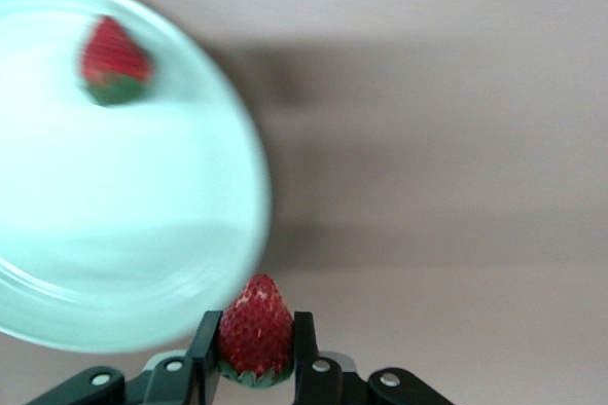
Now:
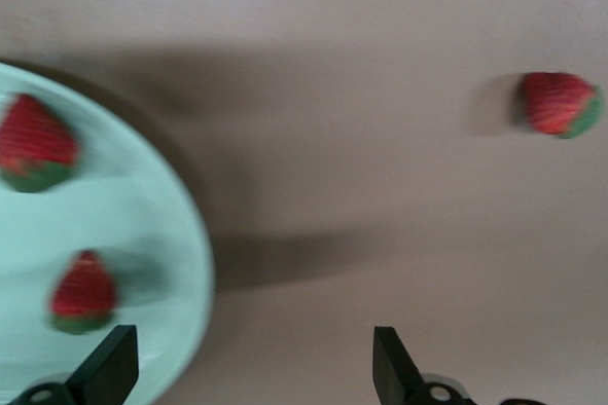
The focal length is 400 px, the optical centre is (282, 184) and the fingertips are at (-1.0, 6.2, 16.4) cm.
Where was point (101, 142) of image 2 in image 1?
[173, 67]
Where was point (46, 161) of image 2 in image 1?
[122, 74]
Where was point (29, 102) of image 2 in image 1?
[109, 23]
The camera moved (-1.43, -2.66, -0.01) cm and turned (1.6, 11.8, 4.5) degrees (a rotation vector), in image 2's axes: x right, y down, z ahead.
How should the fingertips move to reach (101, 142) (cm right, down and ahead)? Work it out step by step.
Same point in image 1: (173, 67)
Lens distortion: small
Without the rotation = (173, 67) rotated by (-1.6, -11.8, -4.5) degrees = (70, 83)
Disparity in y = 83 - 142 = -59 px
Pixels from centre = 83 - 184 = -101 px
Depth = (focal length * move down - pixels from centre * move ahead) / disparity = (400 * (-2.66) - (-101) * (-0.01)) / (-59) = (-1064 - 1.01) / (-59) = -1065.01 / (-59) = 18.1 cm
Right of the camera = (x - centre x) * depth / focal length = (101 - 282) * 18.1 / 400 = -8.2 cm
Down from the camera = (y - centre y) * depth / focal length = (142 - 184) * 18.1 / 400 = -1.9 cm
Offset = (right, down, depth) - fingertips = (-8.2, -1.9, 18.1) - (-1.0, 6.2, 16.4) = (-7.2, -8.1, 1.7) cm
Would closing now pinch that exact spot? no
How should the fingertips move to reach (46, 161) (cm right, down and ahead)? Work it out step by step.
Same point in image 1: (122, 74)
Lens distortion: small
Without the rotation = (122, 74) rotated by (-1.6, -11.8, -4.5) degrees = (9, 92)
Disparity in y = 92 - 161 = -69 px
Pixels from centre = 92 - 184 = -92 px
Depth = (focal length * move down - pixels from centre * move ahead) / disparity = (400 * (-2.66) - (-92) * (-0.01)) / (-69) = (-1064 - 0.92) / (-69) = -1064.92 / (-69) = 15.4 cm
Right of the camera = (x - centre x) * depth / focal length = (46 - 282) * 15.4 / 400 = -9.1 cm
Down from the camera = (y - centre y) * depth / focal length = (161 - 184) * 15.4 / 400 = -0.9 cm
Offset = (right, down, depth) - fingertips = (-9.1, -0.9, 15.4) - (-1.0, 6.2, 16.4) = (-8.1, -7.1, -1.0) cm
Would closing now pinch that exact spot? no
